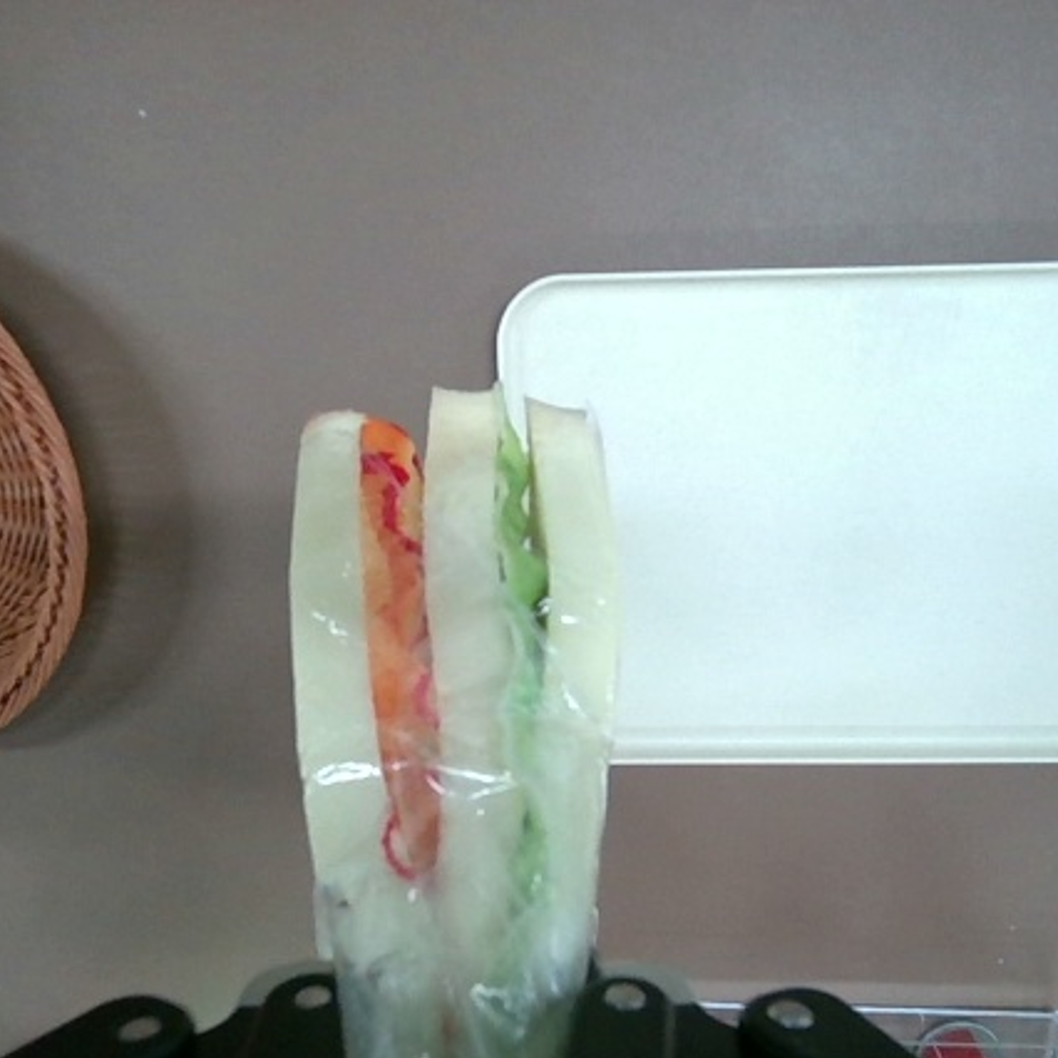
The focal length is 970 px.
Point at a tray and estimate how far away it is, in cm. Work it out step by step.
Pixel: (897, 512)
Opposite edges: (883, 269), (896, 763)
Size in the image = √((896 - 883)² + (763 - 269)²) = 494 px
Real size ≈ 26.6 cm
Depth = focal length × real size / size in the image = 970 × 26.6 / 494 = 52.2 cm
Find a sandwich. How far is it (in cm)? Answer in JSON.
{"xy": [463, 795], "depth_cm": 13.6}
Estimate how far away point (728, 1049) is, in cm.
11.3
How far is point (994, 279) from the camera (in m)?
0.469
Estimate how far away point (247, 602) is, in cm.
53.9
